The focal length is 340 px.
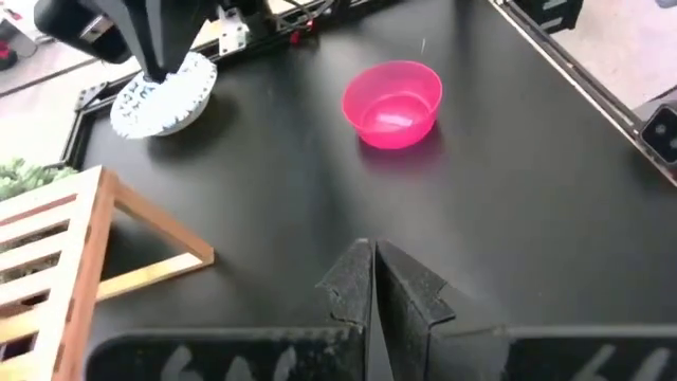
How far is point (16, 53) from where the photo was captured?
303.8 centimetres

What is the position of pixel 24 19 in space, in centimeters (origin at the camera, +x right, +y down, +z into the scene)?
(-271.5, -149.6, 291.7)

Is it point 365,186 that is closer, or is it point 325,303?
point 325,303

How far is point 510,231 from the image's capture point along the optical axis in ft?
1.093

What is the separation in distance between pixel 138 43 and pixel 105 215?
0.130 m

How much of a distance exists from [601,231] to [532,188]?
0.070 m

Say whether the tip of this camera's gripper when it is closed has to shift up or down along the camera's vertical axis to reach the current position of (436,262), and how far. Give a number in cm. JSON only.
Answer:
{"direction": "down", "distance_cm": 4.8}

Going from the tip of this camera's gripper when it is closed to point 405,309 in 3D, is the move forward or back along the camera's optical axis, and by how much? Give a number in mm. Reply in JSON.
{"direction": "back", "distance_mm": 39}

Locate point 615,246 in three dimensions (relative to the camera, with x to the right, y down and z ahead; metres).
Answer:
(0.245, 0.046, 0.303)

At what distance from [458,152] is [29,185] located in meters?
0.478

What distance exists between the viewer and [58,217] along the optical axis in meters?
0.253

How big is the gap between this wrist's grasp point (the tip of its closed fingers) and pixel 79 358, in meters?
0.209

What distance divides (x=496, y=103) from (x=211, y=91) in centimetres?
44.5

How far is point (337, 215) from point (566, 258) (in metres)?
0.226

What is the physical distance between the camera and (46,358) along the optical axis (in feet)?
0.631

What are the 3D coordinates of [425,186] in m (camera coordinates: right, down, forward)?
(0.094, -0.008, 0.382)

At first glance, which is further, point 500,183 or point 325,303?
point 500,183

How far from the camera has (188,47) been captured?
22.9 centimetres

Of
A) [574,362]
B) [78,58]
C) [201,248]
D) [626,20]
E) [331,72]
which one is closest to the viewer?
[574,362]

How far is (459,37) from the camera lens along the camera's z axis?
0.494 metres

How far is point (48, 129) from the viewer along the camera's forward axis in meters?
2.315

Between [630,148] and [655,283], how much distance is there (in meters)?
0.140

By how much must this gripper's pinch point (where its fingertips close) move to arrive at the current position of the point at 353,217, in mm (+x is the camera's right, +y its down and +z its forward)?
(4, 7, 275)

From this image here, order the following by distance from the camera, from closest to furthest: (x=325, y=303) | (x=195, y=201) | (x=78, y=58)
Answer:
(x=325, y=303)
(x=195, y=201)
(x=78, y=58)

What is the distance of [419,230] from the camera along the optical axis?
35.7 centimetres

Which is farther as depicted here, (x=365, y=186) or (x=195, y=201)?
(x=195, y=201)

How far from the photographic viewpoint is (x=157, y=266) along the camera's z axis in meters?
0.406
